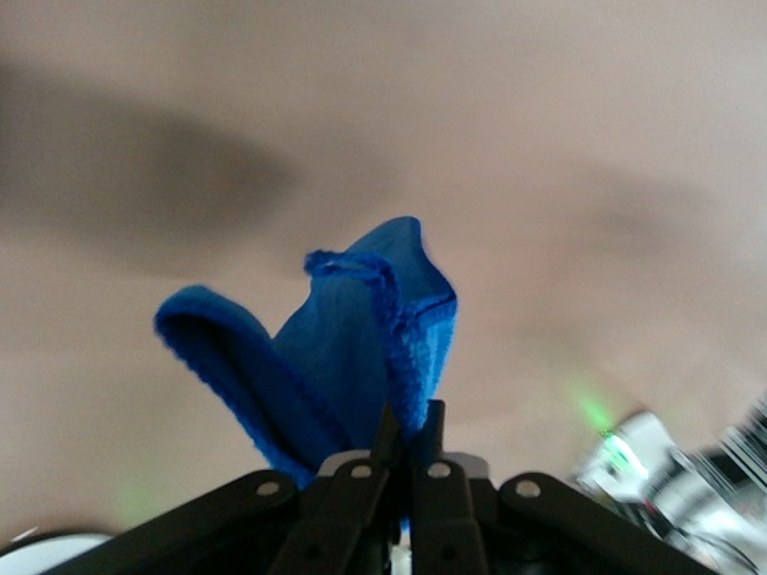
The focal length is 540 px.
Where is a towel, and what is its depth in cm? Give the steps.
Position in the image: (366, 343)
Edge pixels: (222, 397), (453, 292)
Size in the image = sqrt((453 - 222)^2 + (397 - 292)^2) = 254 px
Actual size: about 11.2 cm
Distance = focal length * actual size / size in the image = 540 * 11.2 / 254 = 23.8 cm
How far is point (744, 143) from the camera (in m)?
0.756
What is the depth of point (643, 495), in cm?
110.6
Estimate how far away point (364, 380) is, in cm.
24.2
